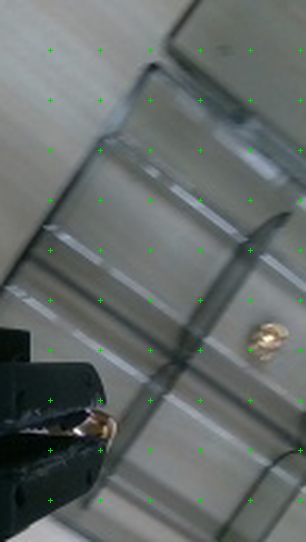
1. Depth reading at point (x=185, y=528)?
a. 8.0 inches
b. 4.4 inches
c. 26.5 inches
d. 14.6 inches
a
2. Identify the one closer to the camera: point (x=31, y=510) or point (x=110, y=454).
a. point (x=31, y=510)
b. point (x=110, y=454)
a
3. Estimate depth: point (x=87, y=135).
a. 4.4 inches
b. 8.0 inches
b
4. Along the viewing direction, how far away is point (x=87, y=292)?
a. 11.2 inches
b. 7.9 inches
b
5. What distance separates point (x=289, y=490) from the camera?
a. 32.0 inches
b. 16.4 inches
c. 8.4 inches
c
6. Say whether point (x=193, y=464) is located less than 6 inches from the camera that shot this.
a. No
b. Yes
a
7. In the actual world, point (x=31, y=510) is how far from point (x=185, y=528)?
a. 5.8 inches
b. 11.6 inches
a
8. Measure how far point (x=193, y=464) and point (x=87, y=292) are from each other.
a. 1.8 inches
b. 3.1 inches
b
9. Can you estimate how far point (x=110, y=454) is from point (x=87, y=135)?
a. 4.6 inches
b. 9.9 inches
a
